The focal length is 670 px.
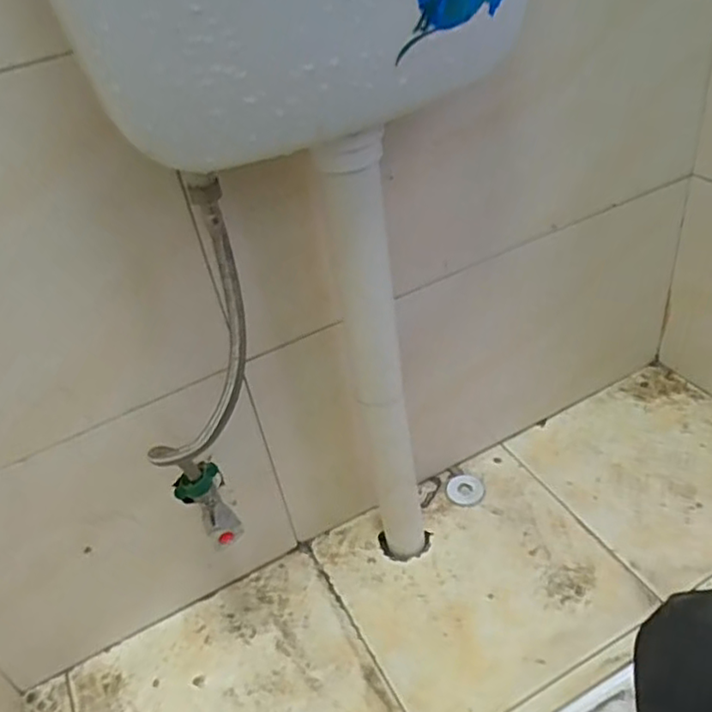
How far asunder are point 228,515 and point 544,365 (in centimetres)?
48.0

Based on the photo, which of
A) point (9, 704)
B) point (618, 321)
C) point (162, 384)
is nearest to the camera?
point (162, 384)

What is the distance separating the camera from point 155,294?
0.571 m

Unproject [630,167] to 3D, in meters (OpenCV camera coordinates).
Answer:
(0.365, -0.251, 0.898)

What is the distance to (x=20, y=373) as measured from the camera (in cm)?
56.5

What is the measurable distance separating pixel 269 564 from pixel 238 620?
77mm

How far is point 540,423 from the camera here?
94.4cm

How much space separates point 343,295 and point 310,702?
1.356 feet

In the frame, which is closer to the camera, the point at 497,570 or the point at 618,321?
the point at 497,570

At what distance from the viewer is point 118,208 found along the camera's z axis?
0.517m

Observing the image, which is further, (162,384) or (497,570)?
(497,570)

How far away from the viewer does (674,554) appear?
2.555 ft

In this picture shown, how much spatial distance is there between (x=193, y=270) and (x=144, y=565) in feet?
1.144

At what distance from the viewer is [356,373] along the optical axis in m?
0.681

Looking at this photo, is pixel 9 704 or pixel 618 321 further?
pixel 618 321

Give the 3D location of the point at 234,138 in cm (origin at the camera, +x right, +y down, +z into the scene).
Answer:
(-8.0, -14.4, 44.6)

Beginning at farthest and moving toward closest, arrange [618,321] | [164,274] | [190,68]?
[618,321], [164,274], [190,68]

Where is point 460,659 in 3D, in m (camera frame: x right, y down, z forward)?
(0.109, 0.317, 0.705)

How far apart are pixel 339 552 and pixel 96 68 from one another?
599 mm

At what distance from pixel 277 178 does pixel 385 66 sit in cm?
15.9

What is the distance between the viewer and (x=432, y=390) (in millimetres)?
855

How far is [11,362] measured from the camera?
559 millimetres

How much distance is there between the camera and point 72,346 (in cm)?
57.1
